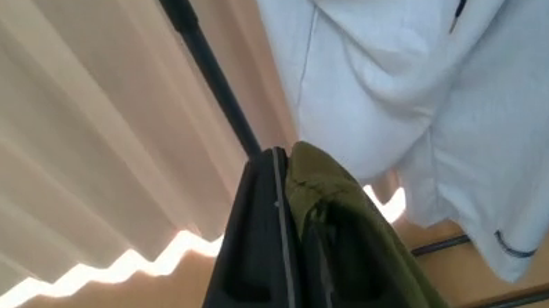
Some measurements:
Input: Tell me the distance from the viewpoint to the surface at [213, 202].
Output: 1139mm
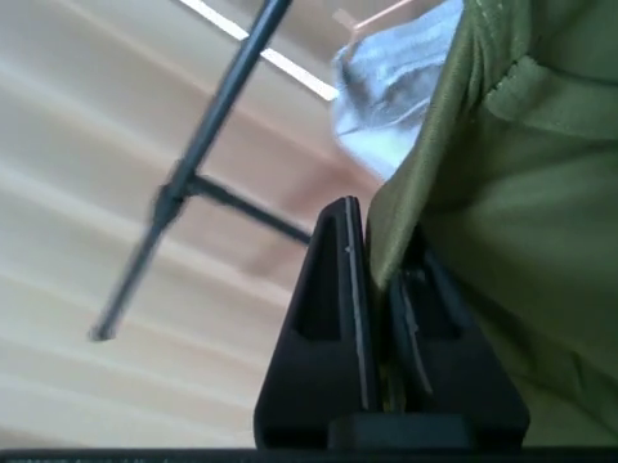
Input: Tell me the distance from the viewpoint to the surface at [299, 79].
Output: 668mm
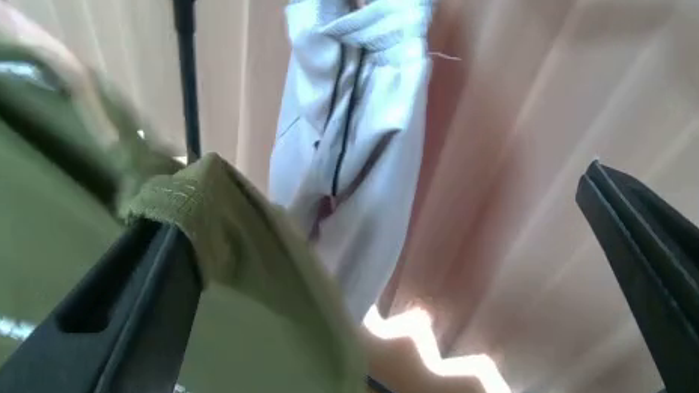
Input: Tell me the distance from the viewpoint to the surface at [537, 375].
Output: 1035mm
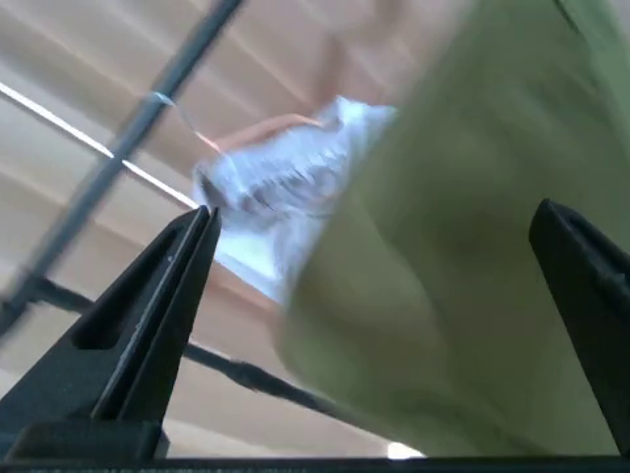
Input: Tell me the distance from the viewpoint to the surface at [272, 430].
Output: 1026mm
